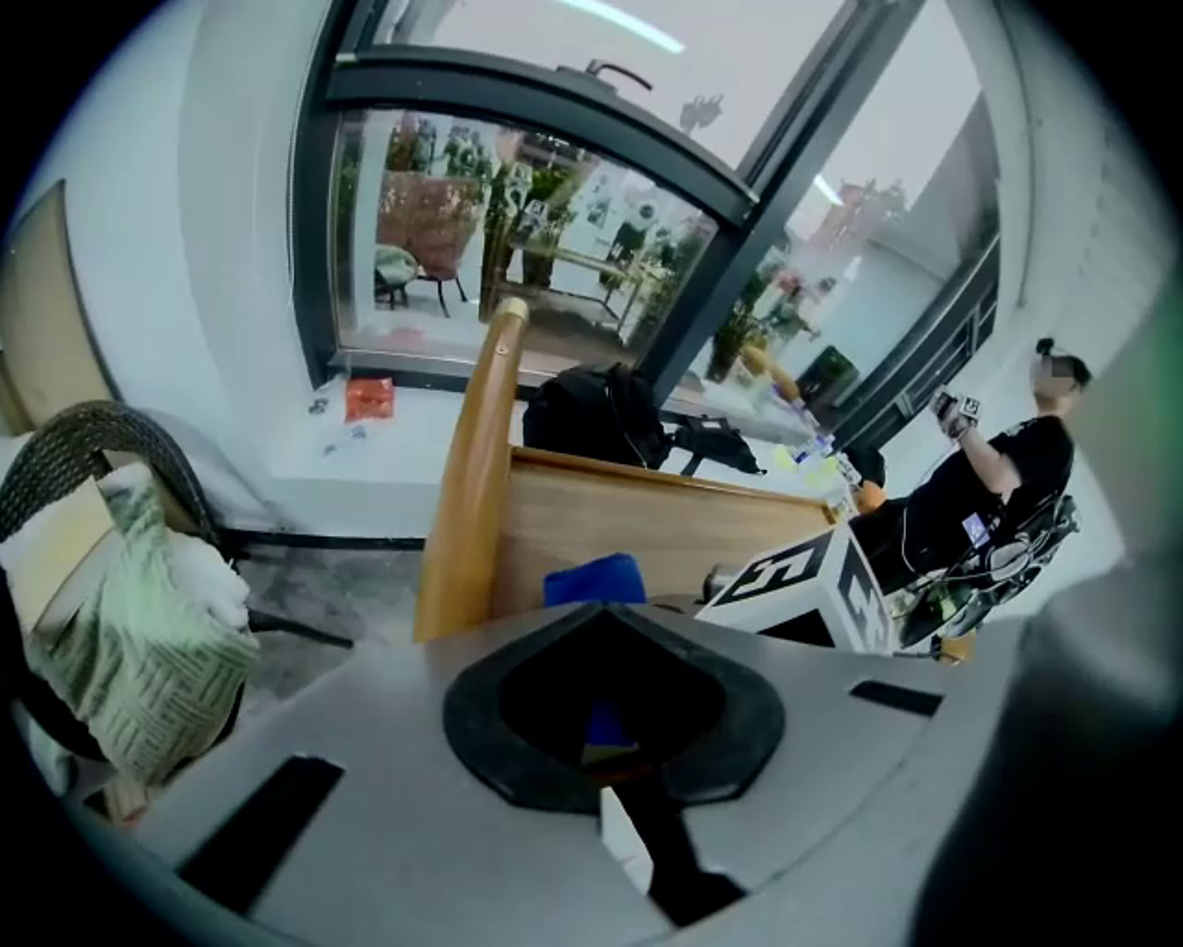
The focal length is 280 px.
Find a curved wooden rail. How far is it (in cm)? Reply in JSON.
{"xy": [463, 544], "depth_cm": 9.1}
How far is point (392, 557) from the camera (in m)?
0.716
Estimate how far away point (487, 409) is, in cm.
13.0
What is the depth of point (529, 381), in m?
0.725
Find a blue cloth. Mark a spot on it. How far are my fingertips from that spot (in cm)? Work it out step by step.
Where the fingertips would meet: at (617, 596), depth ≈ 11.0 cm
Blue cloth: at (614, 578), depth ≈ 18.6 cm
Ahead = object depth - fingertip depth = 18.6 - 11.0 = 7.6 cm
Right of the fingertips ≈ 0.3 cm
Down from the fingertips ≈ 2.4 cm
Straight-line distance = sqrt(ahead^2 + right^2 + down^2) = sqrt(7.6^2 + 0.3^2 + 2.4^2) = 8.0 cm
